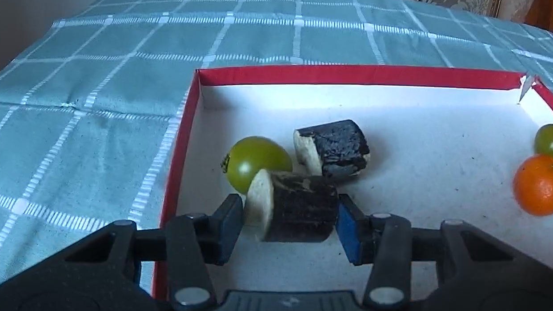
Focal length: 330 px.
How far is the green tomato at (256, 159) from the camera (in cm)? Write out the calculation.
Actual size ≈ 3.2 cm
Edge pixels: (226, 175), (281, 147)
Size in pixels = sqrt((281 - 226)^2 + (175 - 147)^2) = 62 px
Distance from the camera = focal length * actual size / size in pixels = 330 * 3.2 / 62 = 17.0 cm
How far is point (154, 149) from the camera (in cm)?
21.3
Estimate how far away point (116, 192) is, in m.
0.179
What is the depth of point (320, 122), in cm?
23.4
